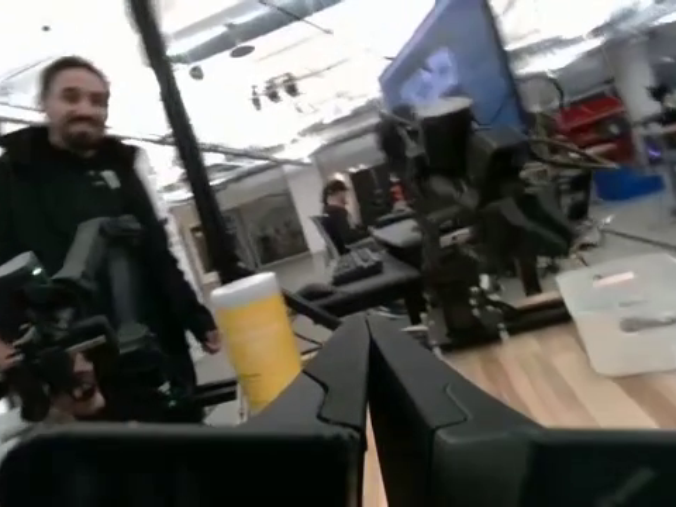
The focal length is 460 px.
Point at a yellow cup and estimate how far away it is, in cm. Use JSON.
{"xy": [255, 338], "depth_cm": 67.6}
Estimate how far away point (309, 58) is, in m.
5.034
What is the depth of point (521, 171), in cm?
45.9
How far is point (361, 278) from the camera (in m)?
1.296
